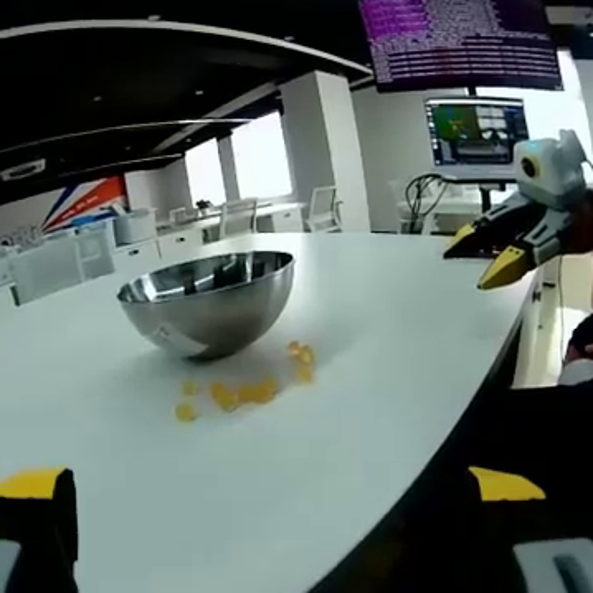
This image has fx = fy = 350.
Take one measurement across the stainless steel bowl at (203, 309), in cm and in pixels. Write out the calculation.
Physical size ≈ 15.9 cm
Opposite edges: (133, 323), (290, 292)
Size in the image = sqrt((290 - 133)^2 + (323 - 292)^2) = 160 px
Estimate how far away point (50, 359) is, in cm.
45.3
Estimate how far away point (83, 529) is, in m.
0.163
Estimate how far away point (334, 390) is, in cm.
28.4
